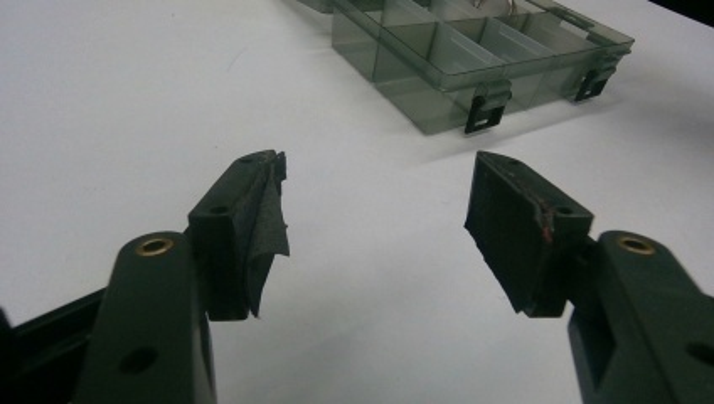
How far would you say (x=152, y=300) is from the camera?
6.1cm

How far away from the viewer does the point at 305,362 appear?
16.9 centimetres

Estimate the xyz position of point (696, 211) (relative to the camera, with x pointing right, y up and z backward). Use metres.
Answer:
(0.269, -0.007, -0.288)

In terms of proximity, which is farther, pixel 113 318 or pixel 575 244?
pixel 575 244

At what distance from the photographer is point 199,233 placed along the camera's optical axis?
0.254 feet

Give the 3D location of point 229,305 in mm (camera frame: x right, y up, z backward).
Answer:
(-30, -24, -84)

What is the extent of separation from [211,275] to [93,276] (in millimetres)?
135

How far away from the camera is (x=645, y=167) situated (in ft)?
1.05

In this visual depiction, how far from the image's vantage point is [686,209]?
0.29 metres

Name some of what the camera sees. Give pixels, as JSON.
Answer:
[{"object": "box", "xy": [447, 68]}]

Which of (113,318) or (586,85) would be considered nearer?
(113,318)

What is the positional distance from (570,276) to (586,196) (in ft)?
0.78

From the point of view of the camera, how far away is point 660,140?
1.164ft

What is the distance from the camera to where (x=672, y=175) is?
317 mm

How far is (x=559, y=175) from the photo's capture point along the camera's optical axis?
0.29 metres

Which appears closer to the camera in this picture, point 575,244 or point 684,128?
point 575,244
